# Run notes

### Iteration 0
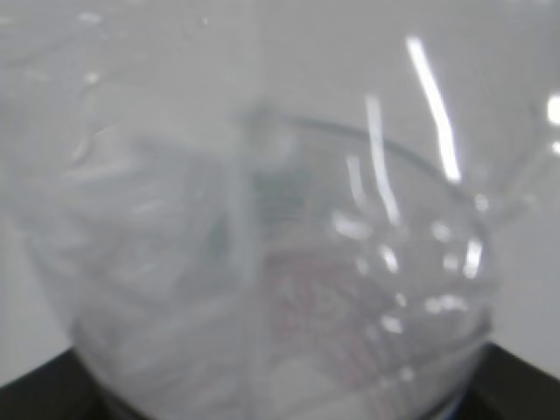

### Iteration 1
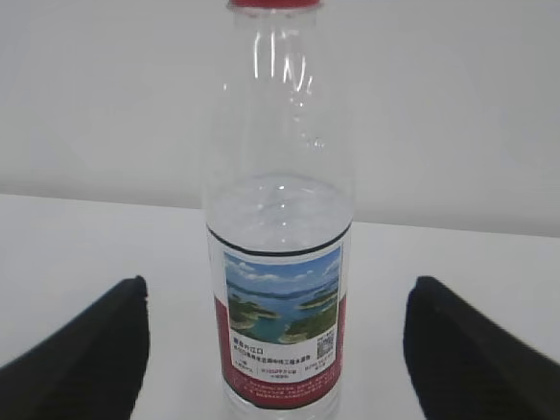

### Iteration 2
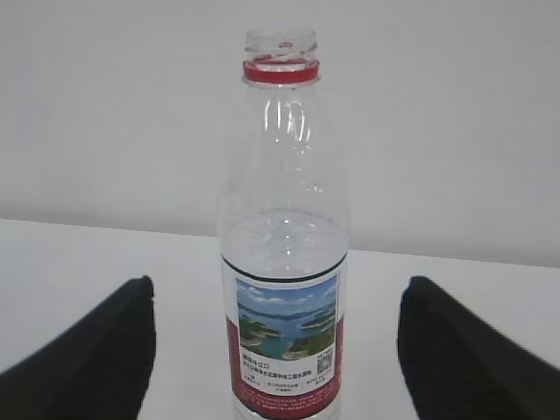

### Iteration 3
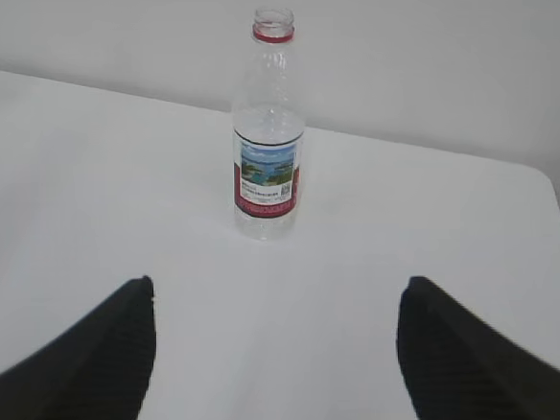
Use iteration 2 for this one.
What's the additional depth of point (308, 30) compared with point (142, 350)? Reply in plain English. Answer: Depth-wise, point (308, 30) exceeds point (142, 350) by 0.277m.
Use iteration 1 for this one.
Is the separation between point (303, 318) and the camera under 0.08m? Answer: no
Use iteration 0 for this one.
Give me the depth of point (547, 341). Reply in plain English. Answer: The distance from the camera to point (547, 341) comes out to 0.283m.
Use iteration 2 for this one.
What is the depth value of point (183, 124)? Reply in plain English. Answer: Relative to the camera, point (183, 124) sits at a depth of 0.443m.
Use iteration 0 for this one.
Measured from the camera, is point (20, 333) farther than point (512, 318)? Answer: yes
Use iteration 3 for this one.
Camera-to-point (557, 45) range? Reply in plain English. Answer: The range from the camera to point (557, 45) is 0.508m.
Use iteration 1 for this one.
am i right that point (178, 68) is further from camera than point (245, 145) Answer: yes
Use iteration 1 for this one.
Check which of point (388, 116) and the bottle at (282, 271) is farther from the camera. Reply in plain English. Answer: Checking point (388, 116) against the bottle at (282, 271), the farther from the camera turns out to be point (388, 116).
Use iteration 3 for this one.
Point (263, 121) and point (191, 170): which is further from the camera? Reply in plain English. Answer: Checking point (263, 121) against point (191, 170), the farther from the camera turns out to be point (191, 170).
